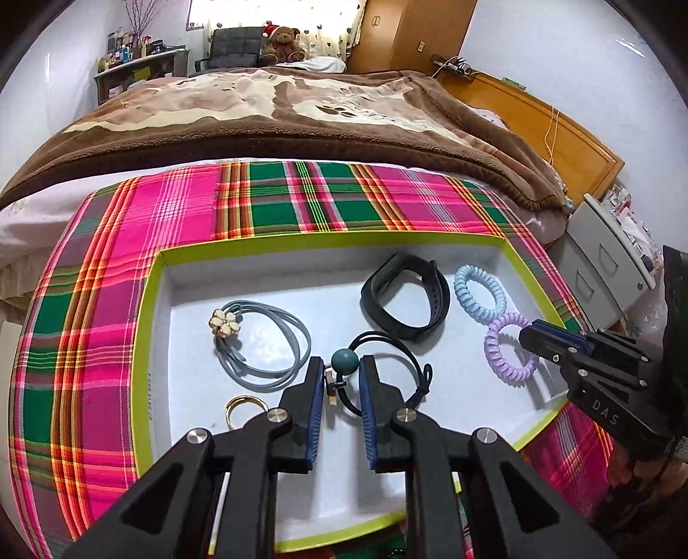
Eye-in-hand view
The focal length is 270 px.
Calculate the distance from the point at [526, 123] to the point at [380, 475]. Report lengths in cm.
Roughly 162.9 centimeters.
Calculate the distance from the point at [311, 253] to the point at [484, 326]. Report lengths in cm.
Roughly 14.0 centimeters.
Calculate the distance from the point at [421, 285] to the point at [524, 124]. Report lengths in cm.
Roughly 150.3 centimeters.
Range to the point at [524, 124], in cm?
Roughly 92.9 centimeters.
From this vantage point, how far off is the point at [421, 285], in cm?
Roughly 19.0 centimeters.
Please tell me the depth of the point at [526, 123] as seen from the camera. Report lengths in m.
Roughly 0.920 meters.
